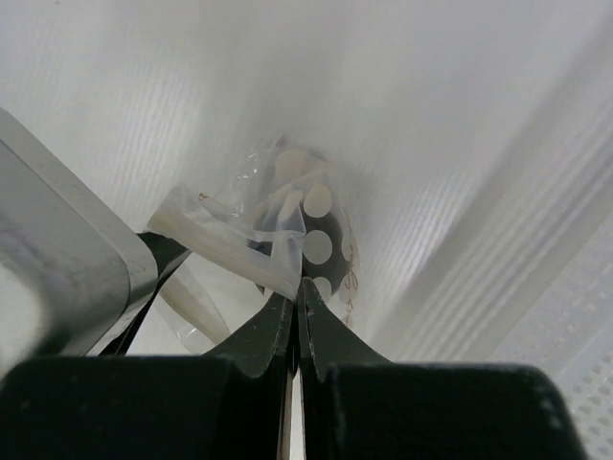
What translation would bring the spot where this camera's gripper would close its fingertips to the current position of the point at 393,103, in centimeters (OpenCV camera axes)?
(5.7, -10.0, 8.3)

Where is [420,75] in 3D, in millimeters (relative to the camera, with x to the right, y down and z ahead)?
(69, -96, 226)

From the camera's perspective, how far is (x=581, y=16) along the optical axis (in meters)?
0.21

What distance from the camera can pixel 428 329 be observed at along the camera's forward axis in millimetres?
264

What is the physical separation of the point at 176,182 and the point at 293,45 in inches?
4.62

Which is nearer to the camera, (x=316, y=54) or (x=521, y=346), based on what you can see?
(x=316, y=54)

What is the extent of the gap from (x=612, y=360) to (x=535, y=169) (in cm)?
14.7

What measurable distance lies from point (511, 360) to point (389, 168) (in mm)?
160

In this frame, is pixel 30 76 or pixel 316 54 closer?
pixel 316 54

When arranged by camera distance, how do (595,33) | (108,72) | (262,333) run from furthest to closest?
(108,72) > (595,33) > (262,333)

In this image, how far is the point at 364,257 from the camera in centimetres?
25.6

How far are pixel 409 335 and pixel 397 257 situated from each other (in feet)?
0.19

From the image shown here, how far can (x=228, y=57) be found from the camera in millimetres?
234

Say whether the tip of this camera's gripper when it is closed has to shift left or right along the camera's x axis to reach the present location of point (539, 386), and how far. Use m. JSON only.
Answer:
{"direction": "right", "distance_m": 0.024}

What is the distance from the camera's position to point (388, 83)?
0.23 m

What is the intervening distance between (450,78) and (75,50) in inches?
9.47

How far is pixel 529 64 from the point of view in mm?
219

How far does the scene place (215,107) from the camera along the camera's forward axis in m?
0.24

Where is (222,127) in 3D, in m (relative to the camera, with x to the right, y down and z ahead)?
(-0.055, -0.069, 0.245)

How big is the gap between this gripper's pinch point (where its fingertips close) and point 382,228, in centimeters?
11.7

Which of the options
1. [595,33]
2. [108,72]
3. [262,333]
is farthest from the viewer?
[108,72]

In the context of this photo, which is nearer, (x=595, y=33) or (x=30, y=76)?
(x=595, y=33)

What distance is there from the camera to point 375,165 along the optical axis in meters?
0.24

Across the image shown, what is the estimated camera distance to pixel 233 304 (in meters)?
0.27

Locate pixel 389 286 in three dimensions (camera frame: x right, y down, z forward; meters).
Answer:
(0.057, 0.036, 0.259)

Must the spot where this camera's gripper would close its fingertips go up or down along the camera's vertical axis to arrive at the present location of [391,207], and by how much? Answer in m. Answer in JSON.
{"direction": "up", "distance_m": 0.037}

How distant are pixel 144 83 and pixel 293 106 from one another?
10.0 cm
